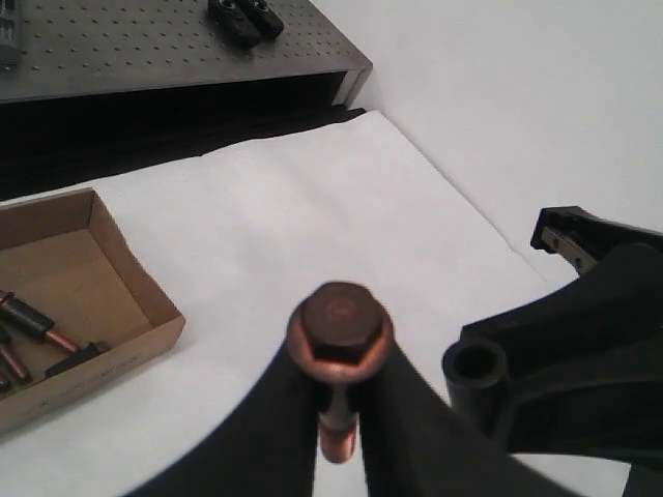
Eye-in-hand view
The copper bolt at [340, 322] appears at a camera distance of 0.086 metres.
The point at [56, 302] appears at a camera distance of 0.421 metres.
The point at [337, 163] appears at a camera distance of 0.739 metres.
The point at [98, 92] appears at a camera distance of 0.520 metres.
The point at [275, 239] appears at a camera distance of 0.584 metres.
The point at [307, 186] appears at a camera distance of 0.671 metres.
